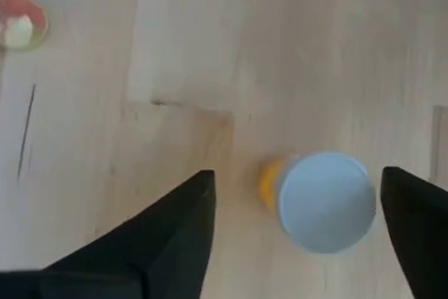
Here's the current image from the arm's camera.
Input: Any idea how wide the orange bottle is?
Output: 0.027 meters
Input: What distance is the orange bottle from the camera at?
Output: 0.094 meters
